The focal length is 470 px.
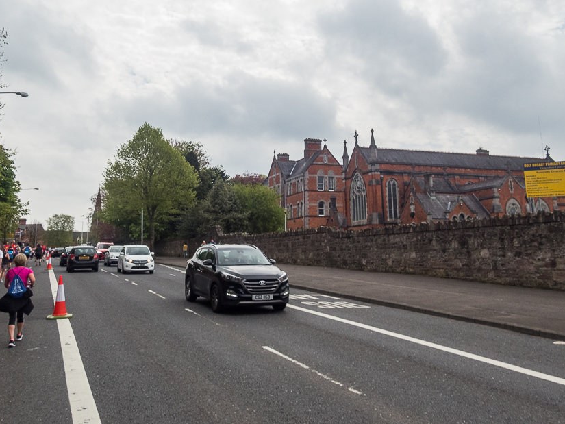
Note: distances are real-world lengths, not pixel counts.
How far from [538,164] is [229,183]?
37843 mm

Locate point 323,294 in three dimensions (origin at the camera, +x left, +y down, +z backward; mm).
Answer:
(-1331, 2679, -15252)

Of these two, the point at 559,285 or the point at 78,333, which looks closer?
the point at 78,333

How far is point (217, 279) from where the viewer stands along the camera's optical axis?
35.3 ft

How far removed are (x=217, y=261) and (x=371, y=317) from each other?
12.8ft

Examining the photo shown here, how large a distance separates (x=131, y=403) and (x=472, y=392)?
3.51 metres

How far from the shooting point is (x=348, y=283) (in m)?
17.2

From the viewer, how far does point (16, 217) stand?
52721 mm

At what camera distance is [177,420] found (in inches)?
161

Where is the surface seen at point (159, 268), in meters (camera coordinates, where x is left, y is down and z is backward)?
(8.57, 3.92, -32.31)

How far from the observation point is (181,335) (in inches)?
314

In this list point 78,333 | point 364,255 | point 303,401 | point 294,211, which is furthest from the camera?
point 294,211

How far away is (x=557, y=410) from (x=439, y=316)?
20.1 ft

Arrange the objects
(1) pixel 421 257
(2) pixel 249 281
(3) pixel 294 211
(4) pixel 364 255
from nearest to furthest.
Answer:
(2) pixel 249 281
(1) pixel 421 257
(4) pixel 364 255
(3) pixel 294 211

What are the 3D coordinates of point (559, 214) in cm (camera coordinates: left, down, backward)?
(-817, 8, -1406)

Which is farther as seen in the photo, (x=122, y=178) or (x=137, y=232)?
(x=137, y=232)

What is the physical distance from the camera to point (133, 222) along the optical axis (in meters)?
61.9

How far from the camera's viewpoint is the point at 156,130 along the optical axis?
49228 mm

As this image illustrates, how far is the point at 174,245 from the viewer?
55187 mm

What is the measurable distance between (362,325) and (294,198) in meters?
65.3

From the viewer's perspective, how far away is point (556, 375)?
5.74m

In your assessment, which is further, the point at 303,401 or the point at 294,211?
the point at 294,211

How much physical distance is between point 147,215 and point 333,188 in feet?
100
